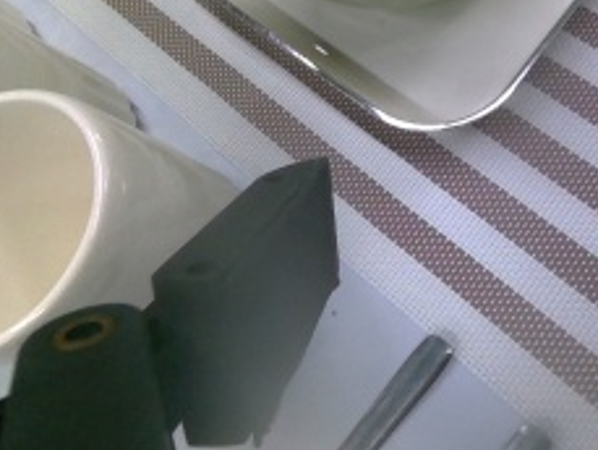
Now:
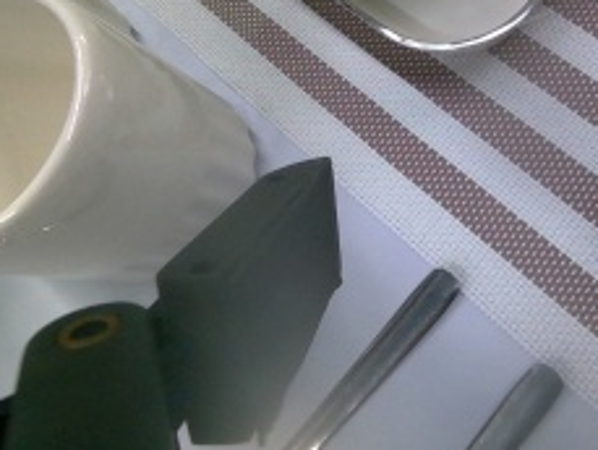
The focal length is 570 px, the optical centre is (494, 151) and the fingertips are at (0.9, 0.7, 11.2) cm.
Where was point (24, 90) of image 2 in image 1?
[45, 205]
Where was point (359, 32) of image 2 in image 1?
[352, 111]
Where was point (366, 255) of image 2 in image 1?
[365, 321]
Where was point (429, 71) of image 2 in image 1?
[421, 148]
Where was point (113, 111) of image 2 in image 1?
[128, 208]
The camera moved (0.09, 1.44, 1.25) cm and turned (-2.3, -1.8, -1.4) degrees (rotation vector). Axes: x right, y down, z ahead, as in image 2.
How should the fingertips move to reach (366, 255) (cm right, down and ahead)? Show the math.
In image 1: (365, 321)
Lens distortion: small
Corrected for the turn = (365, 321) rotated by (2.3, 1.8, 1.4) degrees = (381, 292)
Disparity in y = 292 − 255 = 37 px
Pixels from centre = 292 − 151 = 141 px
Depth = (focal length × move down − pixels from centre × move ahead) ÷ disparity = (570 × 1.44 − 141 × 1.25) ÷ 37 = (820.8 − 176.25) ÷ 37 = 644.55 ÷ 37 = 17.4 cm
Right of the camera = (x − centre x) × depth ÷ focal length = (366 − 494) × 17.4 ÷ 570 = -3.9 cm
Down from the camera = (y − centre y) × depth ÷ focal length = (255 − 151) × 17.4 ÷ 570 = 3.2 cm
Offset = (right, down, depth) − fingertips = (-3.9, 3.2, 17.4) − (0.9, 0.7, 11.2) = (-4.8, 2.5, 6.2) cm
Between the fingers? no
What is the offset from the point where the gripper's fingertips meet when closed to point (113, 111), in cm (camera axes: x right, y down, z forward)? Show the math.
In image 1: (128, 208)
Lens distortion: small
Corrected for the turn = (128, 208) rotated by (2.3, 1.8, 1.4) degrees = (153, 176)
Disparity in y = 176 − 111 = 65 px
Pixels from centre = 176 − 151 = 25 px
Depth = (focal length × move down − pixels from centre × move ahead) ÷ disparity = (570 × 1.44 − 25 × 1.25) ÷ 65 = (820.8 − 31.25) ÷ 65 = 789.55 ÷ 65 = 12.1 cm
Right of the camera = (x − centre x) × depth ÷ focal length = (113 − 494) × 12.1 ÷ 570 = -8.1 cm
Down from the camera = (y − centre y) × depth ÷ focal length = (111 − 151) × 12.1 ÷ 570 = -0.8 cm
Offset = (right, down, depth) − fingertips = (-8.1, -0.8, 12.1) − (0.9, 0.7, 11.2) = (-9.0, -1.5, 0.9) cm
Between the fingers? no
